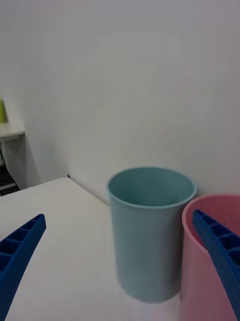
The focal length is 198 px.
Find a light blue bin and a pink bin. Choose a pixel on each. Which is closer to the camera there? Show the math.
Light blue bin: pixel (147, 240), depth ~ 32.2 cm
Pink bin: pixel (199, 280), depth ~ 23.7 cm
Depths: 23.7 < 32.2
Closer to the camera: pink bin
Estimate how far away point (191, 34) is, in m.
0.328
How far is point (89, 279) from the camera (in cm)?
43.2
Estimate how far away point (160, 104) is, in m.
0.415
